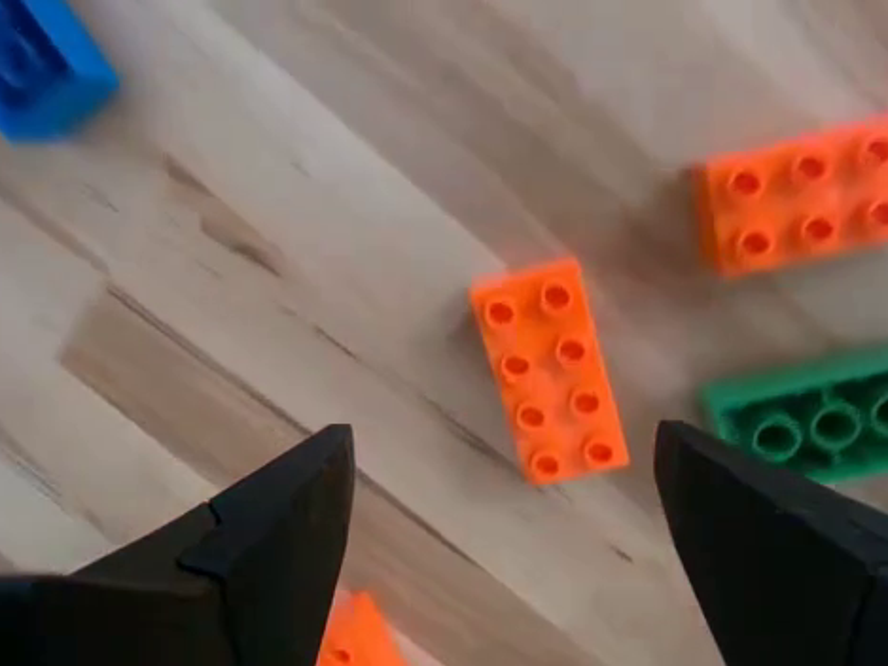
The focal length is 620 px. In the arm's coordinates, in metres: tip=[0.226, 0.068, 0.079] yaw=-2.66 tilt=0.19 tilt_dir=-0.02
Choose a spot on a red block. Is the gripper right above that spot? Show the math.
Red block: pixel (550, 379)
Where the gripper would land: (531, 345)
Error right in the image ≈ 0.006 m
Error up in the image ≈ -0.010 m
Image right, in the arm's axes = (cos(yaw), sin(yaw)) = (cos(-2.66), sin(-2.66)) = (-0.886, -0.463)
Image up, in the arm's axes = (-sin(yaw), cos(yaw)) = (0.463, -0.886)
Move = error right × image right + error up × image up = 0.006 × (-0.886, -0.463) + (-0.010) × (0.463, -0.886) = (-0.010, 0.006) m
Target = tip + move = (0.226, 0.068) + (-0.010, 0.006) = (0.216, 0.074) m
Distance to move = √((-0.010)² + 0.006²) = 0.012 m
Lined up (within 0.02 m)? 0.012 < 0.02, so yes
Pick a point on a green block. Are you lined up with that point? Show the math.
Green block: pixel (835, 402)
Where the gripper would land: (531, 345)
Error right in the image ≈ 0.084 m
Error up in the image ≈ -0.012 m
Image right, in the arm's axes = (cos(yaw), sin(yaw)) = (cos(-2.66), sin(-2.66)) = (-0.886, -0.463)
Image up, in the arm's axes = (-sin(yaw), cos(yaw)) = (0.463, -0.886)
Move = error right × image right + error up × image up = 0.084 × (-0.886, -0.463) + (-0.012) × (0.463, -0.886) = (-0.080, -0.028) m
Target = tip + move = (0.226, 0.068) + (-0.080, -0.028) = (0.146, 0.040) m
Distance to move = √((-0.080)² + (-0.028)²) = 0.085 m
Lined up (within 0.02 m)? 0.085 ≥ 0.02, so no
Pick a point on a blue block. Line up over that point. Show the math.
Blue block: pixel (16, 69)
Where the gripper would land: (531, 345)
Error right in the image ≈ -0.152 m
Error up in the image ≈ 0.076 m
Image right, in the arm's axes = (cos(yaw), sin(yaw)) = (cos(-2.66), sin(-2.66)) = (-0.886, -0.463)
Image up, in the arm's axes = (-sin(yaw), cos(yaw)) = (0.463, -0.886)
Move = error right × image right + error up × image up = -0.152 × (-0.886, -0.463) + 0.076 × (0.463, -0.886) = (0.170, 0.003) m
Target = tip + move = (0.226, 0.068) + (0.170, 0.003) = (0.396, 0.071) m
Distance to move = √(0.170² + 0.003²) = 0.170 m
Lined up already (within 0.02 m)? 0.170 ≥ 0.02, so no
